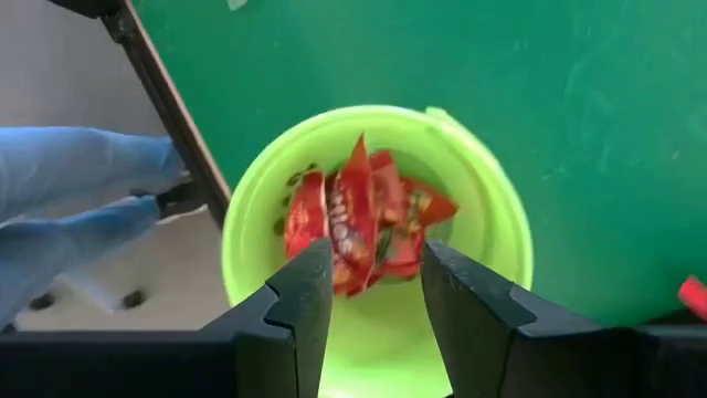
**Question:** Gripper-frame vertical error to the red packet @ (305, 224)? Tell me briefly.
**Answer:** Go 3.5 cm down.

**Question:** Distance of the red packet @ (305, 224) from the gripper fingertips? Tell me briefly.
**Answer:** 11.1 cm in a straight line.

